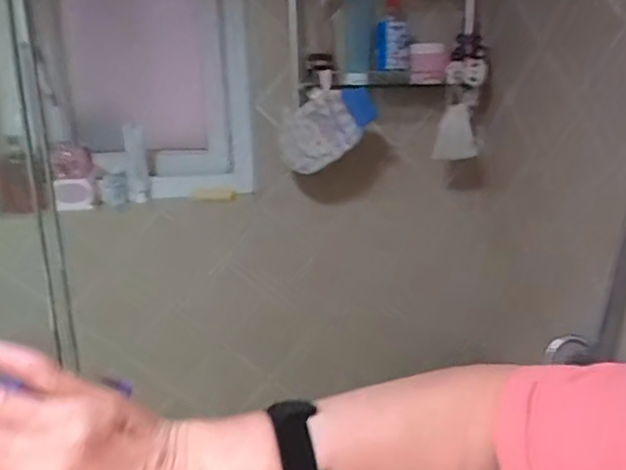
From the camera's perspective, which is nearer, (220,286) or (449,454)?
(449,454)

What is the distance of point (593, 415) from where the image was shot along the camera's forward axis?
28.0cm

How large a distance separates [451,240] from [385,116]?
38.0cm

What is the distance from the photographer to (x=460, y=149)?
117.4 centimetres

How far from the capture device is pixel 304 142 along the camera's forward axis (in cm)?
110.5

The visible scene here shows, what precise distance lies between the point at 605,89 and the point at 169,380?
1.117 meters

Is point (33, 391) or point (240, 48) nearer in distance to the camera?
point (33, 391)

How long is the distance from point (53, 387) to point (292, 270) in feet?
3.526

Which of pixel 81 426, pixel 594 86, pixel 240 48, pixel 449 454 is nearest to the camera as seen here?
pixel 81 426

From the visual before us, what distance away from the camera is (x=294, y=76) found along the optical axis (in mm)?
1245

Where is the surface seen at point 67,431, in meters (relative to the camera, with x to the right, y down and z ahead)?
(-0.121, 0.097, 0.275)

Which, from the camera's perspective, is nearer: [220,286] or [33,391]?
[33,391]

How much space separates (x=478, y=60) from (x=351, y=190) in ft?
1.257

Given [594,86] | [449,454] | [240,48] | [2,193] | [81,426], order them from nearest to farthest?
[81,426] → [449,454] → [594,86] → [2,193] → [240,48]

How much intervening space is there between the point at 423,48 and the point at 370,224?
0.419 meters

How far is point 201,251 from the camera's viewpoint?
1.307m

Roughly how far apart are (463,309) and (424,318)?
106 mm

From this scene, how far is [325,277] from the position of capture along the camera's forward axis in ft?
4.564

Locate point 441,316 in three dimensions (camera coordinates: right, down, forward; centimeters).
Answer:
(34.5, 21.9, 147.5)

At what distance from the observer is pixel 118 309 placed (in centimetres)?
129.5

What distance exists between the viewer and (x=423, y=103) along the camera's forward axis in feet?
3.821

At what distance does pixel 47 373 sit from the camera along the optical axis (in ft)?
0.924

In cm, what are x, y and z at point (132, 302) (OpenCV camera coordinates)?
(-42.4, 15.8, 130.2)
